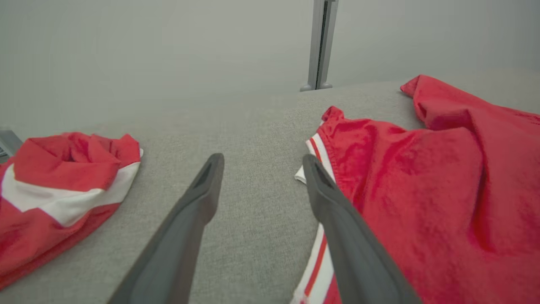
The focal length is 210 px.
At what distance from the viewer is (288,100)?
1.144ft

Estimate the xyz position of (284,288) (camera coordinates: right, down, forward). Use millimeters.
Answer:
(9, 94, 136)

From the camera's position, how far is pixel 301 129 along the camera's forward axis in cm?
26.8

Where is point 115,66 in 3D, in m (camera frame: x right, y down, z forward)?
(-0.411, -0.216, 0.532)

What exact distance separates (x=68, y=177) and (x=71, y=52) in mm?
532

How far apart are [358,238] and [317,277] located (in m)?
0.096

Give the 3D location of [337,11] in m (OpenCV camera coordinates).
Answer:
(0.180, -0.364, 0.544)

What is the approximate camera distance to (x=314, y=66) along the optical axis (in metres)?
0.636

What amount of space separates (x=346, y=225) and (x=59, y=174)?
22.9 cm

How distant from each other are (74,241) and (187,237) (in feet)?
0.566

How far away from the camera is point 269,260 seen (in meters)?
0.149

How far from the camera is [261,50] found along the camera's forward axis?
0.573m

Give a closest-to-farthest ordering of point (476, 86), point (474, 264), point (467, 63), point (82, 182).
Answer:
point (474, 264) < point (82, 182) < point (476, 86) < point (467, 63)

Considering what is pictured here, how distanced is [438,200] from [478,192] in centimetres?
3.5

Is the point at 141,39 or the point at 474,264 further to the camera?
the point at 141,39

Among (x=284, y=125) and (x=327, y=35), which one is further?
(x=327, y=35)

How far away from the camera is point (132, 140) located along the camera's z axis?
246 millimetres

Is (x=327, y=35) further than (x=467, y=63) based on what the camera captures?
No

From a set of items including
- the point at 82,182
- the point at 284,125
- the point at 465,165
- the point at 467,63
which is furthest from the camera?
the point at 467,63

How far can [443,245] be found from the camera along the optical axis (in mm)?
119

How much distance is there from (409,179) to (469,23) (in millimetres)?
812

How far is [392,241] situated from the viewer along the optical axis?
13.5 cm

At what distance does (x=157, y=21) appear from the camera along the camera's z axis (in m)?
0.488
